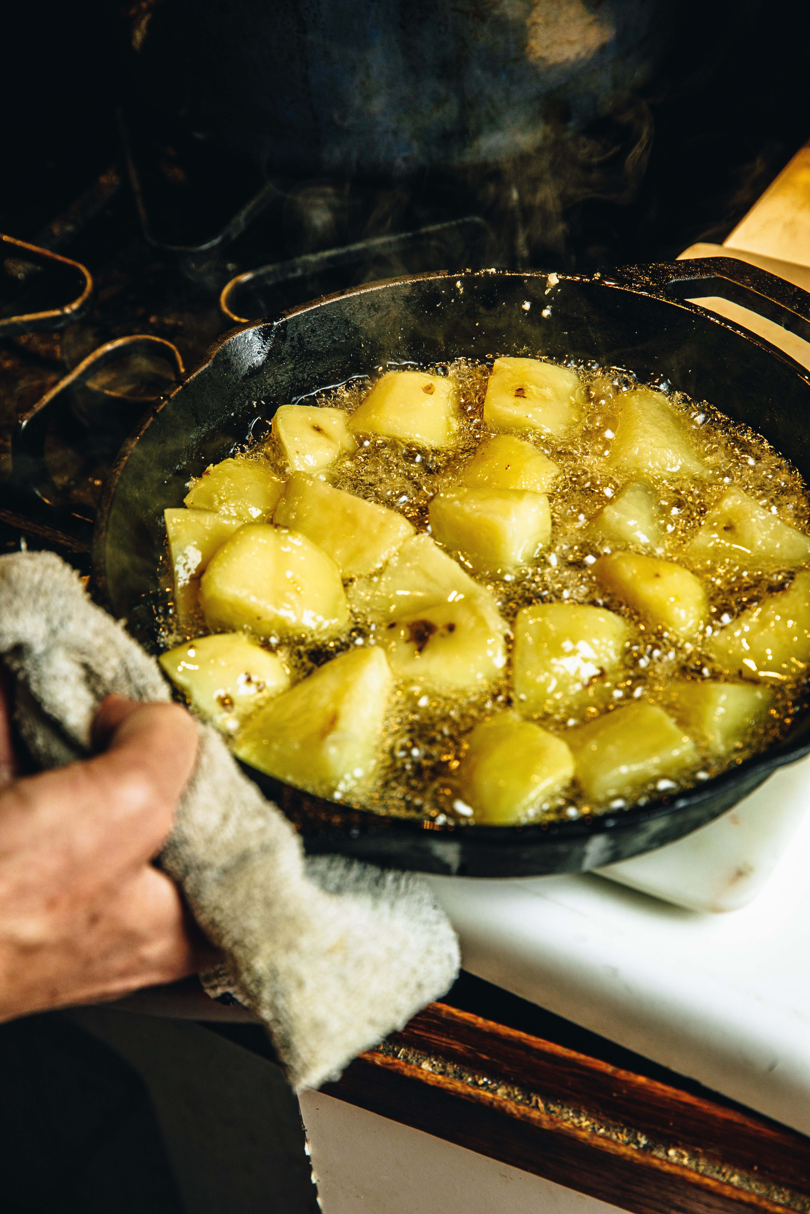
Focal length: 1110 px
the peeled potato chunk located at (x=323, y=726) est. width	1.4 in.
